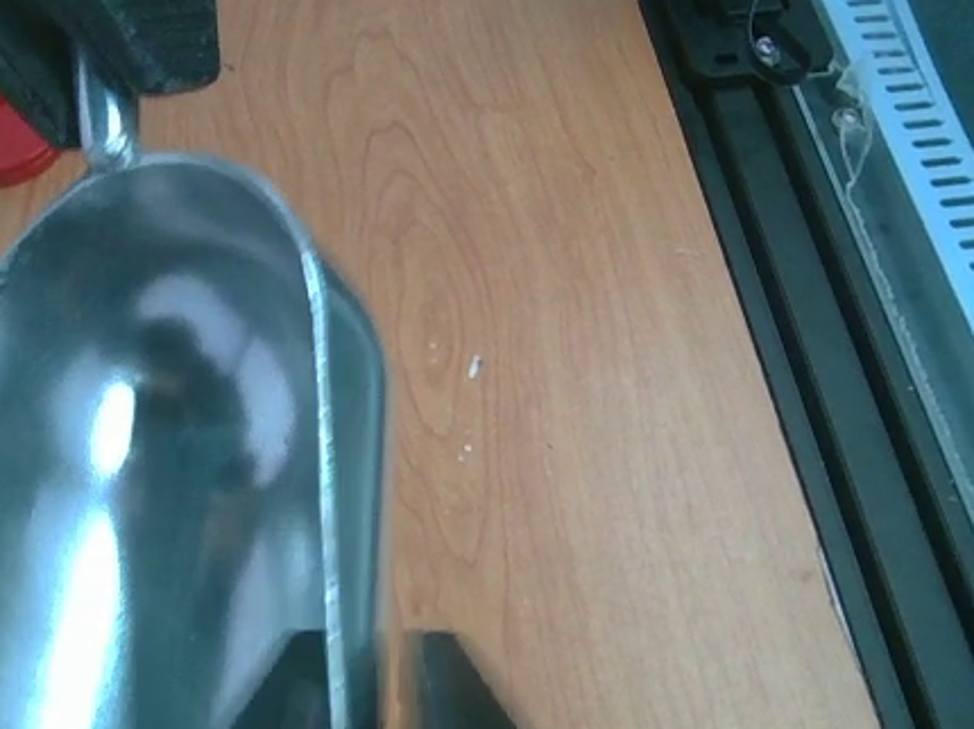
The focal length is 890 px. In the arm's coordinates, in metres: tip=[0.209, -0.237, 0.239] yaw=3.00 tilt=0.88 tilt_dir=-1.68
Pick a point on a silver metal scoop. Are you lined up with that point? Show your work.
Silver metal scoop: at (157, 472)
Spot straight below the gripper: (378, 688)
Error right in the image ≈ -0.033 m
Error up in the image ≈ 0.031 m
Image right, in the arm's axes = (cos(yaw), sin(yaw)) = (cos(3.00), sin(3.00)) = (-0.990, 0.141)
Image up, in the arm's axes = (-sin(yaw), cos(yaw)) = (-0.141, -0.990)
Move = error right × image right + error up × image up = -0.033 × (-0.990, 0.141) + 0.031 × (-0.141, -0.990) = (0.028, -0.035) m
New position = tip + move = (0.209, -0.237) + (0.028, -0.035) = (0.237, -0.272) m
Length of the move = √(0.028² + (-0.035)²) = 0.045 m
Lined up (within 0.02 m)? 0.045 ≥ 0.02, so no
